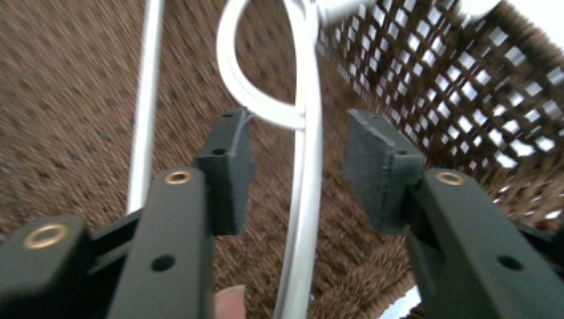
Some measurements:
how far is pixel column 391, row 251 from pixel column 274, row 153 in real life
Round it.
~11 cm
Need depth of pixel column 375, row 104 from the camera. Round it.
~23 cm
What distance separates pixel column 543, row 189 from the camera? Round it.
~13 cm
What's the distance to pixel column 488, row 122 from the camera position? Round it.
~16 cm
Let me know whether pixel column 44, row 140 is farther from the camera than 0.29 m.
no
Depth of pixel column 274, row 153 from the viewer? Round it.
~22 cm
